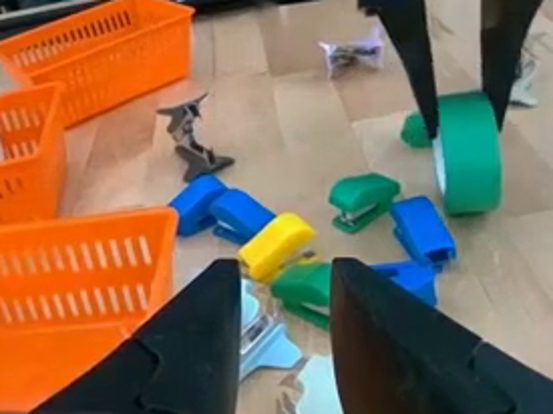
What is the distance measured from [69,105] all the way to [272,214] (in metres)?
0.244

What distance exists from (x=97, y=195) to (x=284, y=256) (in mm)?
163

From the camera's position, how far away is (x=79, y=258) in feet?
0.991

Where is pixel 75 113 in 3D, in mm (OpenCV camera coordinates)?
(-167, -77, 523)

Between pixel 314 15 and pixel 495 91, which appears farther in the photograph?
pixel 314 15

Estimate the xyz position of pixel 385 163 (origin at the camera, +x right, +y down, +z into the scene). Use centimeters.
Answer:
(6.6, -2.7, 41.2)

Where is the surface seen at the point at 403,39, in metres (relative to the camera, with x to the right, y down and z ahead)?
(0.060, -0.081, 0.314)

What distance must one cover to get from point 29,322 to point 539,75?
1.255ft

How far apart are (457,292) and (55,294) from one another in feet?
0.624

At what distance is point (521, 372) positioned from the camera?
0.071 metres

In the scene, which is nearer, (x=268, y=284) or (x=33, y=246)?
(x=33, y=246)

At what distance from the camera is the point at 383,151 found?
424 millimetres

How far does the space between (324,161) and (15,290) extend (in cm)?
20.6

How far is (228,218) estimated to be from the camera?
359mm

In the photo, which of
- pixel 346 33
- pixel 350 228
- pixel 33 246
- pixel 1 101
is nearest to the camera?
pixel 33 246

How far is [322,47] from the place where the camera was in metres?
0.550

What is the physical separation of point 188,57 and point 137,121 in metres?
0.084

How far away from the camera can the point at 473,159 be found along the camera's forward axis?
32.4 centimetres

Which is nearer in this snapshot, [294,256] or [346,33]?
[294,256]

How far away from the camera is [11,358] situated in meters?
0.307

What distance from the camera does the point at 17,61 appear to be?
0.552 m

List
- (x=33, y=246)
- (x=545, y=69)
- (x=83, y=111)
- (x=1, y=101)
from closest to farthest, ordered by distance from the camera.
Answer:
1. (x=33, y=246)
2. (x=1, y=101)
3. (x=545, y=69)
4. (x=83, y=111)

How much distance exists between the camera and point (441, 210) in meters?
0.364
